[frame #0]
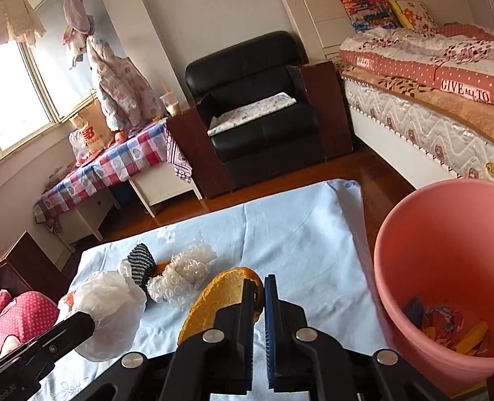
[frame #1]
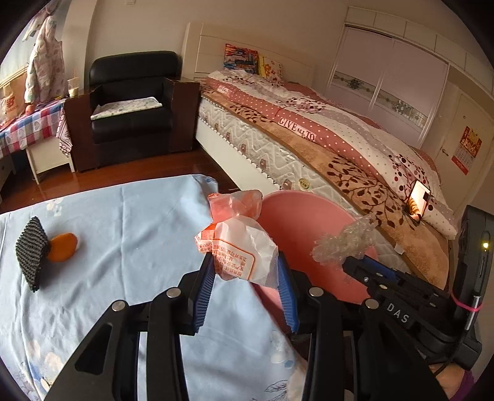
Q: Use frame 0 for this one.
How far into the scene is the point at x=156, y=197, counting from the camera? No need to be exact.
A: around 1.6 meters
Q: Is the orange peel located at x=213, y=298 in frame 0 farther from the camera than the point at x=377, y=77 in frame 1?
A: no
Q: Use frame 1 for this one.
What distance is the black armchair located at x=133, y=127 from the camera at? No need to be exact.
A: around 1.0 meters
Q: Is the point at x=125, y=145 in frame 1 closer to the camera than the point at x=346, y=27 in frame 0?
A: yes
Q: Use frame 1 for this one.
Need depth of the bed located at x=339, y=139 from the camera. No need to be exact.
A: around 0.6 meters
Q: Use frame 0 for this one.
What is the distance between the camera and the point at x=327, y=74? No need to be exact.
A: around 1.2 meters
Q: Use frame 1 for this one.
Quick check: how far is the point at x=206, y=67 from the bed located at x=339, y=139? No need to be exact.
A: around 1.6 meters
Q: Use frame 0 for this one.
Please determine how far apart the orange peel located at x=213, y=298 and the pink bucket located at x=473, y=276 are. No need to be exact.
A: around 0.4 meters
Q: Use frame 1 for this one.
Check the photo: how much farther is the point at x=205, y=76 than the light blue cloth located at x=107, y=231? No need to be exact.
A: around 1.2 meters
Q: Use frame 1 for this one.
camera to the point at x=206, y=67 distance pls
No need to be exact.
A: around 1.4 meters
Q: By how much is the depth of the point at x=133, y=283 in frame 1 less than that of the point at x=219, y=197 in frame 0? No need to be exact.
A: 1.4 meters
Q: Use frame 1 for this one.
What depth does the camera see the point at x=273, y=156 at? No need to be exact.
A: around 0.7 meters
